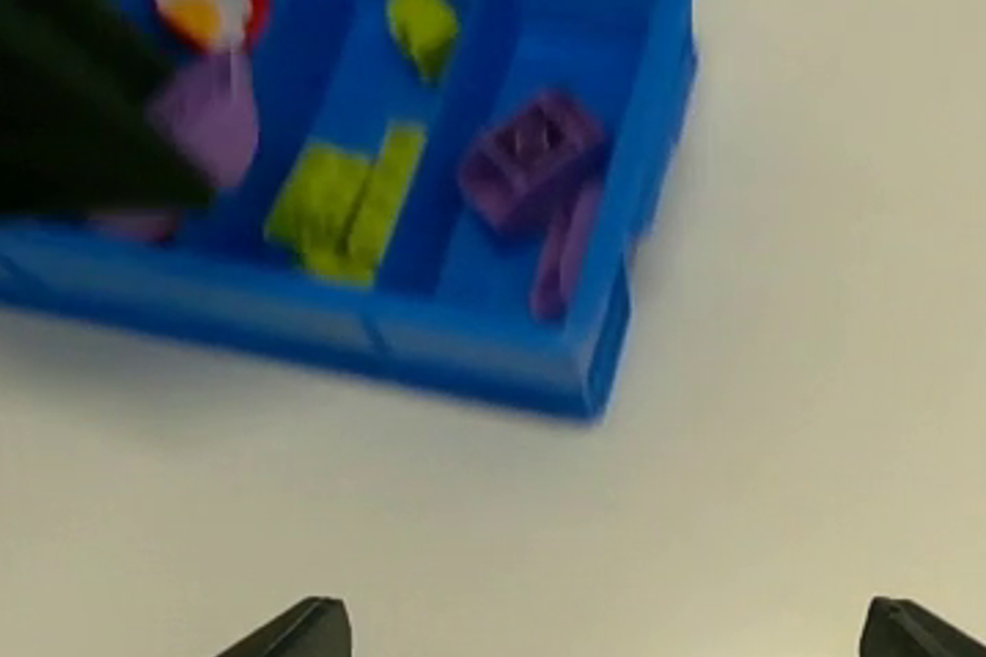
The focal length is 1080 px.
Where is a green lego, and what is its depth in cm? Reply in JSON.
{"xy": [424, 23], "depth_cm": 46.9}
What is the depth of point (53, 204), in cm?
29.5
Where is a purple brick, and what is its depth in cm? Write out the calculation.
Pixel: (523, 174)
Edge pixels: (480, 213), (583, 110)
Span in pixels = √((583 - 480)² + (213 - 110)²) = 146 px
Actual span ≈ 5.9 cm
Depth = focal length × actual span / span in pixels = 1080 × 5.9 / 146 = 43.6 cm
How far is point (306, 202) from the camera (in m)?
0.46
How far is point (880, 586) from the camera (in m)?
0.41
